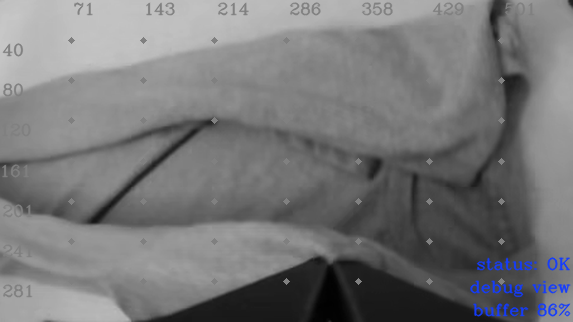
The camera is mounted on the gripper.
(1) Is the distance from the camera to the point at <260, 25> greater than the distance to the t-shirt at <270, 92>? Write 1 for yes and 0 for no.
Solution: 1
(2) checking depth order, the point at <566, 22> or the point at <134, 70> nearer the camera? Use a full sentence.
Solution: The point at <566, 22> and the point at <134, 70> differ in depth, and the closer of them is the point at <566, 22>.
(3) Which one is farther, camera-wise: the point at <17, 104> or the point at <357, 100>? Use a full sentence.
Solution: Of the point at <17, 104> and the point at <357, 100>, the one sitting further away is the point at <17, 104>.
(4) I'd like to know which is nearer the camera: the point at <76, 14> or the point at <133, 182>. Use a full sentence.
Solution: Of the point at <76, 14> and the point at <133, 182>, nearest the camera position is the point at <133, 182>.
